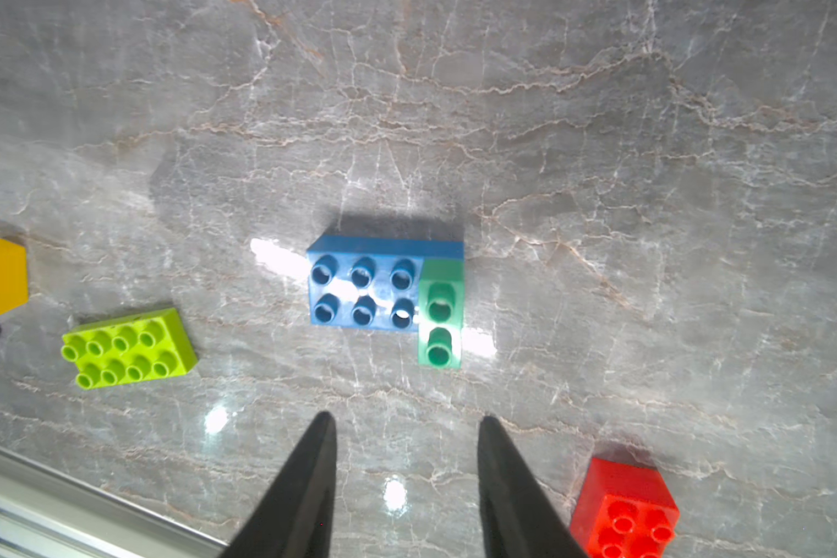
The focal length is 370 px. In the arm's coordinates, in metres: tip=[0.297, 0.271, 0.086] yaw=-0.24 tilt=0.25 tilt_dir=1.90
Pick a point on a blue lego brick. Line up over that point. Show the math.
Blue lego brick: at (362, 286)
Going straight down, the gripper lands at: (420, 353)
Error right in the image ≈ -0.024 m
Error up in the image ≈ 0.015 m
Image right, in the arm's axes = (cos(yaw), sin(yaw)) = (cos(-0.24), sin(-0.24)) = (0.971, -0.238)
Image up, in the arm's axes = (-sin(yaw), cos(yaw)) = (0.238, 0.971)
Move = error right · image right + error up · image up = -0.024 · (0.971, -0.238) + 0.015 · (0.238, 0.971) = (-0.020, 0.020) m
Target = tip + move = (0.297, 0.271) + (-0.020, 0.020) = (0.277, 0.291) m
Distance to move = √((-0.020)² + 0.020²) = 0.028 m
Lined up already (within 0.02 m)? 0.028 ≥ 0.02, so no
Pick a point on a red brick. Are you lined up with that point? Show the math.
Red brick: at (624, 512)
Going straight down, the gripper lands at: (420, 353)
Error right in the image ≈ 0.088 m
Error up in the image ≈ -0.080 m
Image right, in the arm's axes = (cos(yaw), sin(yaw)) = (cos(-0.24), sin(-0.24)) = (0.971, -0.238)
Image up, in the arm's axes = (-sin(yaw), cos(yaw)) = (0.238, 0.971)
Move = error right · image right + error up · image up = 0.088 · (0.971, -0.238) + (-0.080) · (0.238, 0.971) = (0.066, -0.099) m
Target = tip + move = (0.297, 0.271) + (0.066, -0.099) = (0.363, 0.172) m
Distance to move = √(0.066² + (-0.099)²) = 0.119 m
Lined up (within 0.02 m)? 0.119 ≥ 0.02, so no
